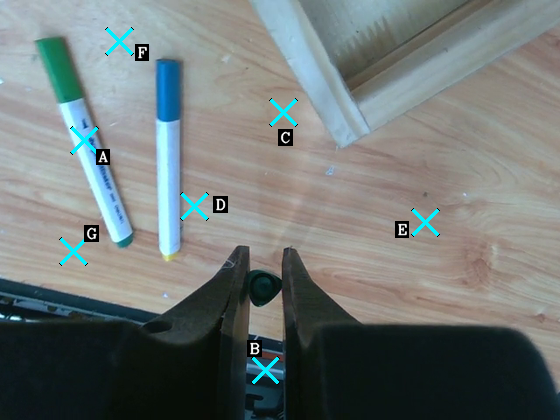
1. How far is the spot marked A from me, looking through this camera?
20.4 cm
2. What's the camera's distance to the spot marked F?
19.0 cm
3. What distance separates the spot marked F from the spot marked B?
26.3 cm
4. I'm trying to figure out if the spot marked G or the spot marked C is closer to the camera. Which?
the spot marked C
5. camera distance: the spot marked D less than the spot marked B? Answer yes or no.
yes
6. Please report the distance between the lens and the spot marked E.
25.2 cm
